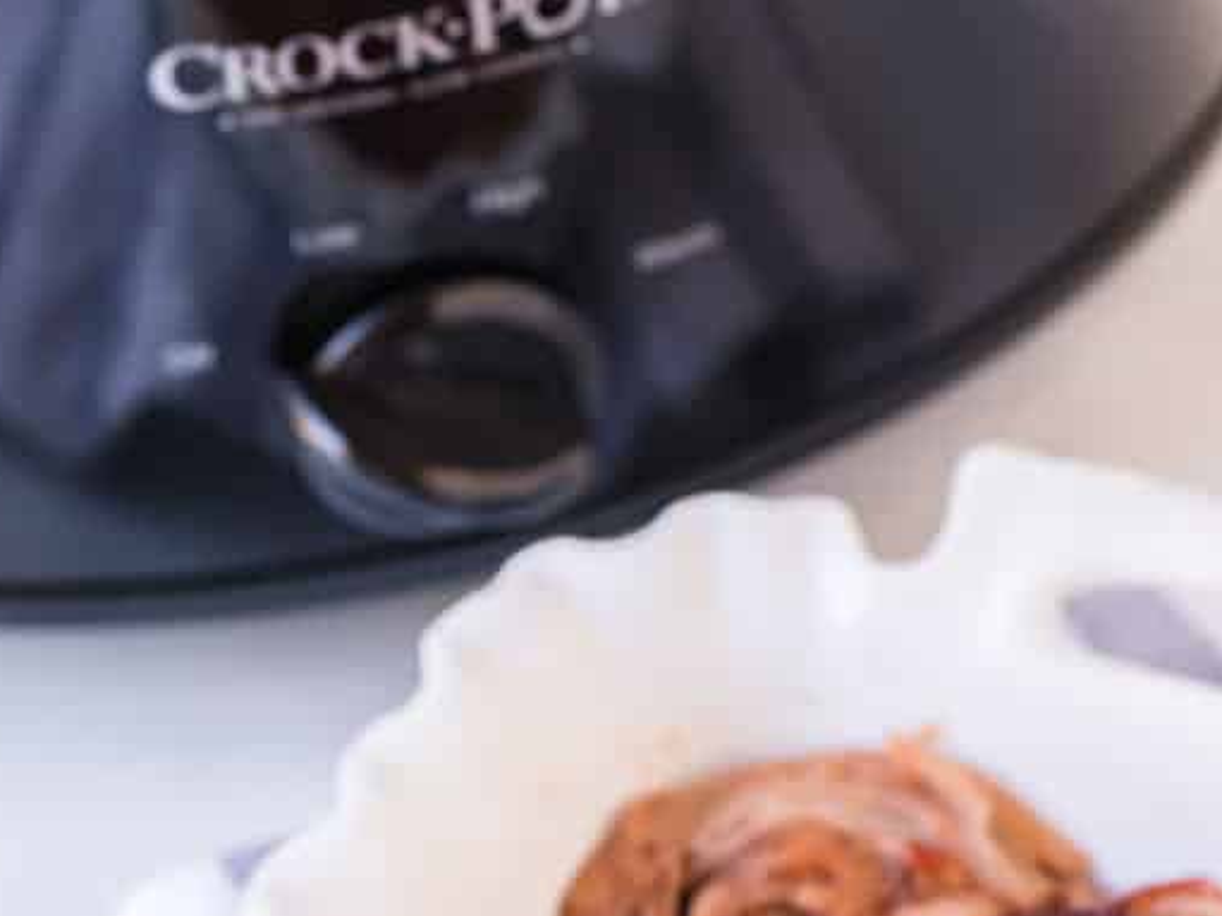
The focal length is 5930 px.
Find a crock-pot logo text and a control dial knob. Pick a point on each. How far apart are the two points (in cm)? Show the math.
Crock-pot logo text: at (407, 41), depth ≈ 101.9 cm
Control dial knob: at (448, 410), depth ≈ 106.6 cm
Gap across the image ≈ 5.8 cm
Depth gap = 106.6 − 101.9 = 4.7 cm
Distance = √(gap across the image² + depth gap²) = √(5.8² + 4.7²) = 7.5 cm
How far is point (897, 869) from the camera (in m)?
1.06
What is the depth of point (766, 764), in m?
1.07
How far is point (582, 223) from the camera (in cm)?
105.7
